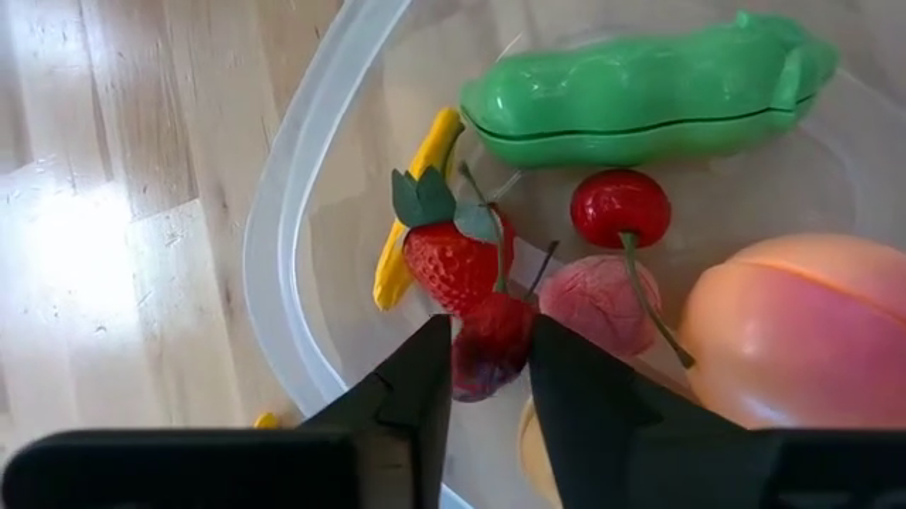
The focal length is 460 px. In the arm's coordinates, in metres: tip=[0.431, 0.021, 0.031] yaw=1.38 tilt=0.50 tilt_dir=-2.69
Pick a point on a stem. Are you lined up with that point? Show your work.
Stem: at (627, 238)
Where the gripper would land: (498, 338)
Gap right in the picture ≈ 0.030 m
Gap up in the picture ≈ 0.024 m
Picture right, in the arm's axes = (cos(yaw), sin(yaw)) = (cos(1.38), sin(1.38)) = (0.190, 0.982)
Picture up, in the arm's axes = (-sin(yaw), cos(yaw)) = (-0.982, 0.190)
Move = gap right × picture right + gap up × picture up = 0.030 × (0.190, 0.982) + 0.024 × (-0.982, 0.190) = (-0.018, 0.034) m
New position = tip + move = (0.431, 0.021) + (-0.018, 0.034) = (0.413, 0.055) m
Distance to move = √((-0.018)² + 0.034²) = 0.038 m
Lined up (within 0.02 m)? 0.038 ≥ 0.02, so no
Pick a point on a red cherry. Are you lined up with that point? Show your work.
Red cherry: at (620, 204)
Where the gripper would land: (498, 338)
Gap right in the picture ≈ 0.029 m
Gap up in the picture ≈ 0.032 m
Picture right, in the arm's axes = (cos(yaw), sin(yaw)) = (cos(1.38), sin(1.38)) = (0.190, 0.982)
Picture up, in the arm's axes = (-sin(yaw), cos(yaw)) = (-0.982, 0.190)
Move = gap right × picture right + gap up × picture up = 0.029 × (0.190, 0.982) + 0.032 × (-0.982, 0.190) = (-0.026, 0.035) m
New position = tip + move = (0.431, 0.021) + (-0.026, 0.035) = (0.405, 0.056) m
Distance to move = √((-0.026)² + 0.035²) = 0.044 m
Lined up (within 0.02 m)? 0.044 ≥ 0.02, so no
